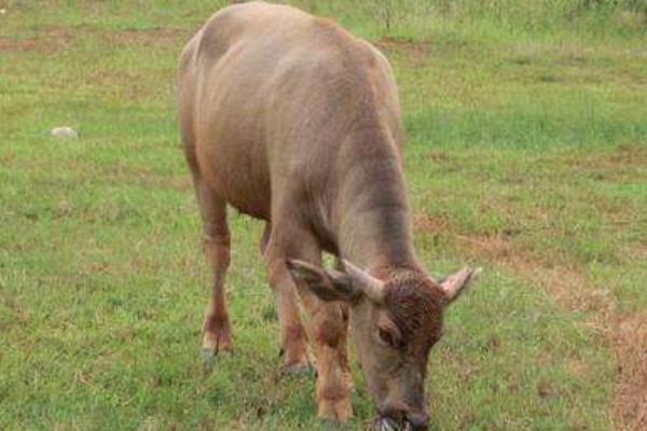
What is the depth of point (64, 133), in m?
21.749
